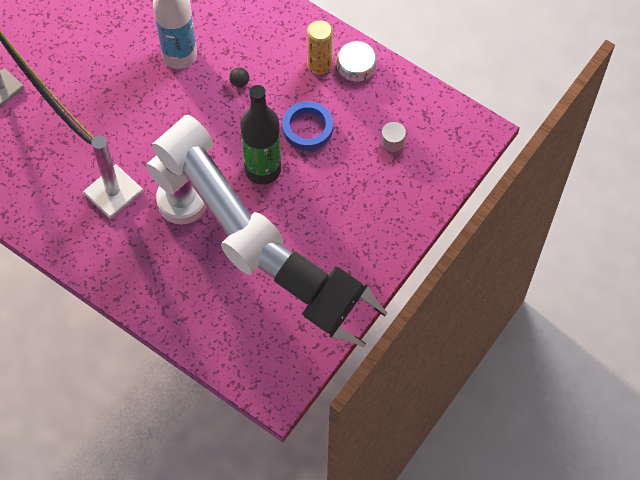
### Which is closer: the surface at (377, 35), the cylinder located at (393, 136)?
the cylinder located at (393, 136)

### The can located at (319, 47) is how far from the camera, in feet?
about 9.3 feet

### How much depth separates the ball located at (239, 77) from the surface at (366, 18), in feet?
about 3.4 feet

